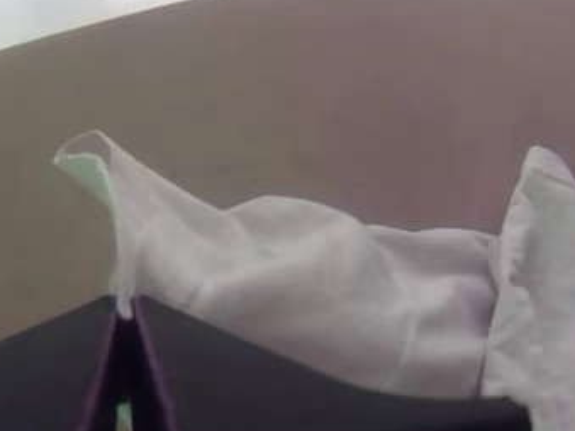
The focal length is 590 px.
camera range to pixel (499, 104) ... 366 millimeters
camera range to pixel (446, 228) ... 330 millimeters
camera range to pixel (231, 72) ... 373 millimeters
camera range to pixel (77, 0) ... 594 millimeters
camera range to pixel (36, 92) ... 368 millimeters
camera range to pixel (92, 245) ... 324 millimeters
